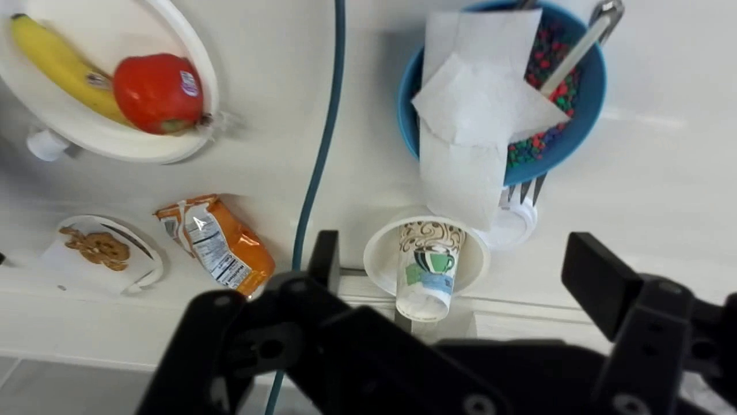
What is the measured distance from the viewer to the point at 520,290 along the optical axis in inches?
25.37

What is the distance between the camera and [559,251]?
0.58m

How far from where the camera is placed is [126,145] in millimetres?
504

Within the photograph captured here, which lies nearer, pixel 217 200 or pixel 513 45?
pixel 513 45

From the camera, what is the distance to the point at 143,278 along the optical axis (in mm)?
671

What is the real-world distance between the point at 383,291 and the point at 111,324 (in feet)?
1.51

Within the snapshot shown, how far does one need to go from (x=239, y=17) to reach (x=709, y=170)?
53.3cm

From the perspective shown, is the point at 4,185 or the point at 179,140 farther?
the point at 4,185

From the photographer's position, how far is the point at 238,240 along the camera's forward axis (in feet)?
1.83

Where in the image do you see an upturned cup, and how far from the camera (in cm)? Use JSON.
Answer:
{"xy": [429, 276], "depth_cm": 48.0}

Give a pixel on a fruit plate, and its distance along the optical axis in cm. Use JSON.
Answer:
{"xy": [198, 52], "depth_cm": 41.2}

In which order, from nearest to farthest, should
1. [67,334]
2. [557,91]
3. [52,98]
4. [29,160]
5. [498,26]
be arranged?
[498,26], [557,91], [52,98], [29,160], [67,334]

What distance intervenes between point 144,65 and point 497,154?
343 millimetres

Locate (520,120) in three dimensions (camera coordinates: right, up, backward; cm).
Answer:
(13.6, 8.1, -38.8)

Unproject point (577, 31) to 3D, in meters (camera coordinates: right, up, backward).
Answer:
(0.168, 0.145, -0.345)

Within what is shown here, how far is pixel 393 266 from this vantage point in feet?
1.91

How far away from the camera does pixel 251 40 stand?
16.55 inches

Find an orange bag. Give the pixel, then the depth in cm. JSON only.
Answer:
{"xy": [230, 248], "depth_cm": 54.4}

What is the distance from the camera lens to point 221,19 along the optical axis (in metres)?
0.41

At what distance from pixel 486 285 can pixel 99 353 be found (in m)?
0.62

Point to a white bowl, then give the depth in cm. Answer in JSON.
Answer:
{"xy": [380, 253], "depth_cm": 56.6}
